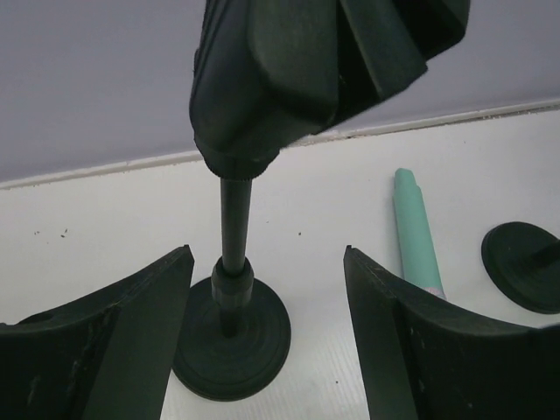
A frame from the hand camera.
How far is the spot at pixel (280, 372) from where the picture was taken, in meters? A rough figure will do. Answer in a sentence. The spot at pixel (280, 372) is at a depth of 0.30 meters.
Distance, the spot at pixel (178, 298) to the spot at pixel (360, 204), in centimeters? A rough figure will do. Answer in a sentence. The Euclidean distance from the spot at pixel (178, 298) to the spot at pixel (360, 204) measures 31 centimeters.
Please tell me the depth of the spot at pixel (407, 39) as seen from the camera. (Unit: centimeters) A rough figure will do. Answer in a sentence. The distance between the lens and the spot at pixel (407, 39) is 6 centimeters.
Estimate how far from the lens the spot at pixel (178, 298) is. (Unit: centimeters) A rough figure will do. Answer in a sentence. From the lens, the spot at pixel (178, 298) is about 13 centimeters away.
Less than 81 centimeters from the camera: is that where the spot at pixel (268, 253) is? Yes.
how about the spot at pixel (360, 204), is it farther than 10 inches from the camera Yes.
